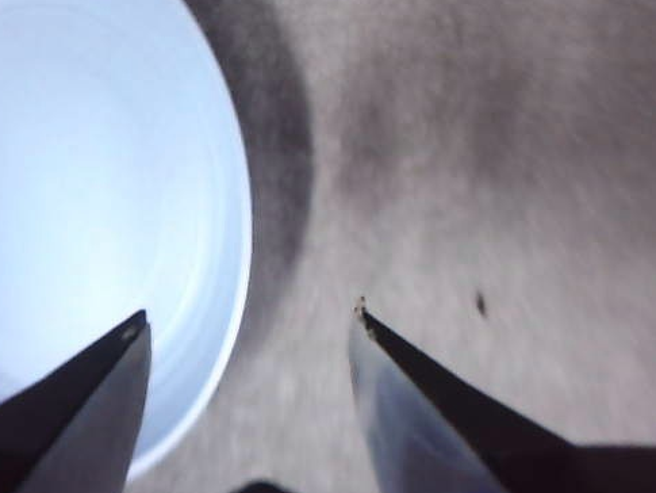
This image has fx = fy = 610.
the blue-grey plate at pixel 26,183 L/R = left
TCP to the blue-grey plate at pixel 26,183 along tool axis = 0.121 m
